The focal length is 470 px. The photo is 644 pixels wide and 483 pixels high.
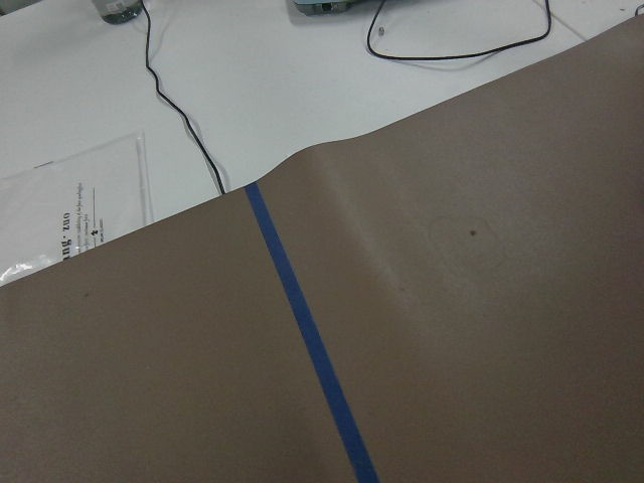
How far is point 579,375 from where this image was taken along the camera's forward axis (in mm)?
246

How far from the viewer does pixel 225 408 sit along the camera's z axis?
270 millimetres

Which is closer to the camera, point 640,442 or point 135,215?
point 640,442

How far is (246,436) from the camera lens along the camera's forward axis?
0.26 meters

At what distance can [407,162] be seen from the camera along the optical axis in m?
0.34

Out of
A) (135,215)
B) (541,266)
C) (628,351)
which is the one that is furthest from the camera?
(135,215)

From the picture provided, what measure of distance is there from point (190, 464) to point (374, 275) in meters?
0.15

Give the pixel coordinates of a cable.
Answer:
[181,113]

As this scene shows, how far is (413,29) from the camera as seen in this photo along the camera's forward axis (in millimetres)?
592

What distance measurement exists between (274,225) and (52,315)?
0.545ft

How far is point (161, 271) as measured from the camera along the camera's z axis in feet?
1.08

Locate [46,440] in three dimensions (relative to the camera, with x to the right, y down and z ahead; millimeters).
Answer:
(-165, 117, 279)

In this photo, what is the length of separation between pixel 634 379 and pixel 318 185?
0.733 ft

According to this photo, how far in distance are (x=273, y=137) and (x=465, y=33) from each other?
0.887 ft

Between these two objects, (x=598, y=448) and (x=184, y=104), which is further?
(x=184, y=104)

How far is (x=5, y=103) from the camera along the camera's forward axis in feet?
2.16

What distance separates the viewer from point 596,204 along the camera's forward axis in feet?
0.98

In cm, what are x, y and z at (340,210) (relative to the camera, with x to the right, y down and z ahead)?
(1.3, -2.3, 32.8)
